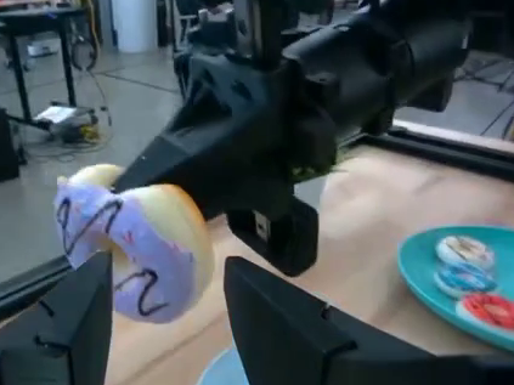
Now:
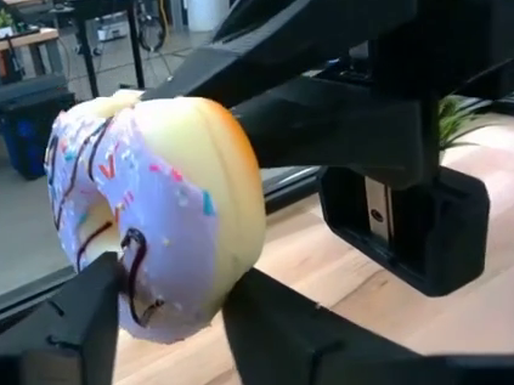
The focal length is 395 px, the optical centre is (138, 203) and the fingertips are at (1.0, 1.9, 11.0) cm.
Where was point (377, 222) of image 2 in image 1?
[261, 231]
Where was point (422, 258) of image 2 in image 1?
[283, 253]
